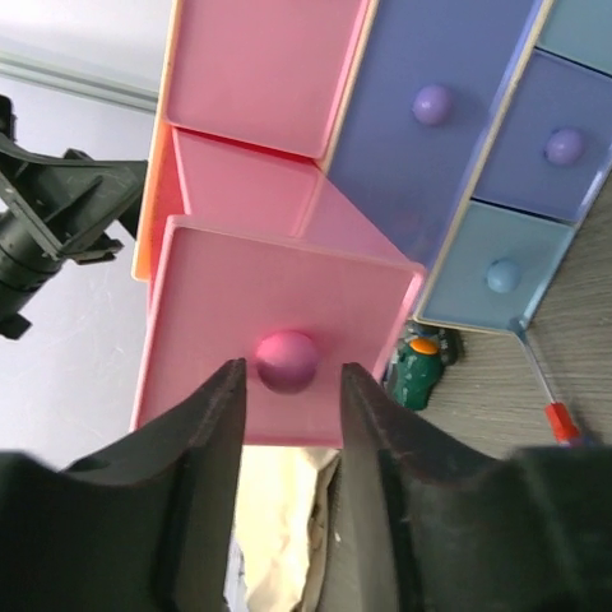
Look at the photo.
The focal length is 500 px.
Input: Should the robot plan a narrower path for the pink knob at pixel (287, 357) than for the drawer at pixel (570, 115)? Answer in JSON.
Output: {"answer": "yes"}
Input: To photograph it on a seamless paper sweep, which of the pink knob or the drawer at pixel (570, 115) would need the shorter sheet? Answer in JSON.
Output: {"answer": "the pink knob"}
Input: Sliding the drawer at pixel (570, 115) straight sideways out of the frame, which way is the shorter trip, left or right? Answer in JSON.
Output: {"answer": "right"}
